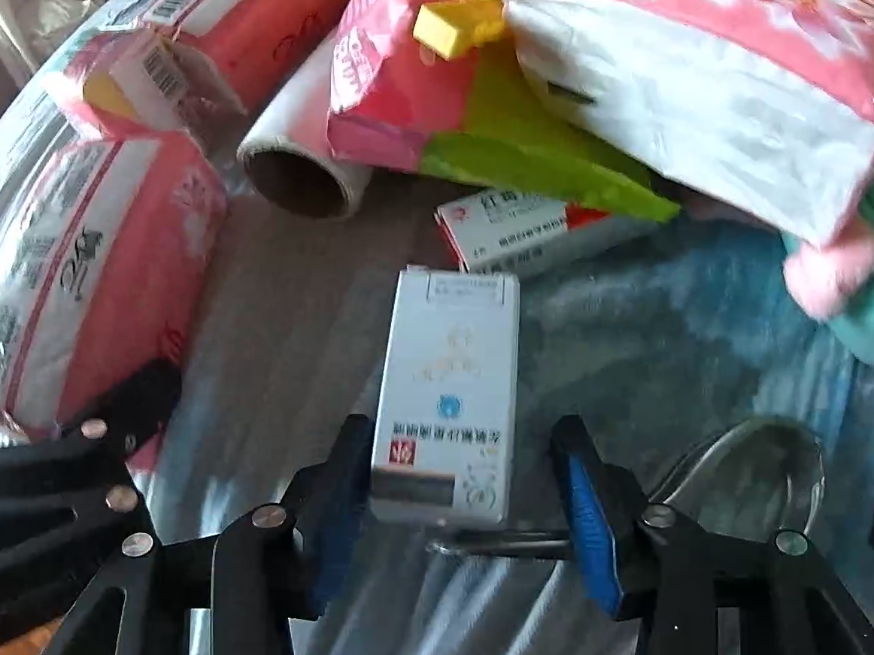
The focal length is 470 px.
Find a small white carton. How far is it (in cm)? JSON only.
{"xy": [445, 411], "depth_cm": 9.9}
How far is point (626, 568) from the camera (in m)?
0.064
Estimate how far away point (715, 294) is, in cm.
13.0
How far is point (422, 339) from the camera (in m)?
0.106
